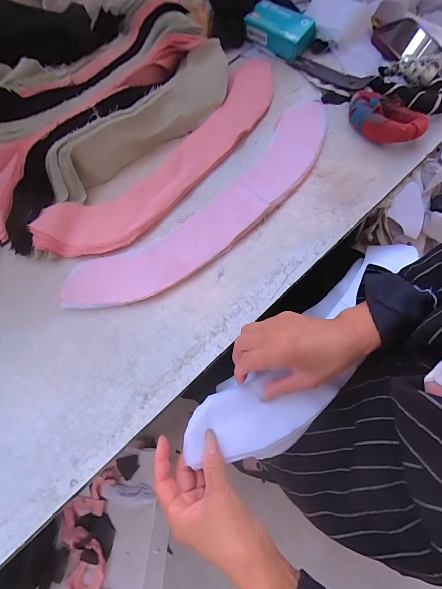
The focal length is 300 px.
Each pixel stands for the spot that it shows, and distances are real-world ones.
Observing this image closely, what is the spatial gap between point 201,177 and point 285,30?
0.928ft

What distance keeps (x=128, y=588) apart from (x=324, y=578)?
16.65 inches

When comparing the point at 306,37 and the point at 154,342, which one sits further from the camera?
the point at 306,37

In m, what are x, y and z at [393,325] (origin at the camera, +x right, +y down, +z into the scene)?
(0.162, 0.029, 0.278)

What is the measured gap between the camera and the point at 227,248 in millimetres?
375

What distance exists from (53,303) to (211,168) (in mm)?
272

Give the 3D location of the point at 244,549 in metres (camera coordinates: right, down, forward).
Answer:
(0.019, 0.203, 0.237)

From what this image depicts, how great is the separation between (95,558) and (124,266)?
650 millimetres

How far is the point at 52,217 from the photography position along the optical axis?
1.244 feet

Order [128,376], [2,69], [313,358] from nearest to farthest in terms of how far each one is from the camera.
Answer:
[313,358], [128,376], [2,69]

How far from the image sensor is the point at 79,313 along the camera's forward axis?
356 mm

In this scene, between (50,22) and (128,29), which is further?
(128,29)

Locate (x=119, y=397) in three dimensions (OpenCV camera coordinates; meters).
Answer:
(-0.112, 0.113, 0.328)

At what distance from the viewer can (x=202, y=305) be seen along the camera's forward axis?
356 mm

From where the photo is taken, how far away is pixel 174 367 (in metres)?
0.335

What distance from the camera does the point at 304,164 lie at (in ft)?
1.362

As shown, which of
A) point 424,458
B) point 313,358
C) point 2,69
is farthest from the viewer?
point 2,69

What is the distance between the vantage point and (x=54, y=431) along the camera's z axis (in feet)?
1.048

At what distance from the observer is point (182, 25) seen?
428mm

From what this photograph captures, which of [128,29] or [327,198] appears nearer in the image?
[327,198]

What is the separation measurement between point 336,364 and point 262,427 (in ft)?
0.349

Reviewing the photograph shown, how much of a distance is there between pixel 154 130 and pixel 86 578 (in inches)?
34.07

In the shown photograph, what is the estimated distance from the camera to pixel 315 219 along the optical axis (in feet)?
1.270
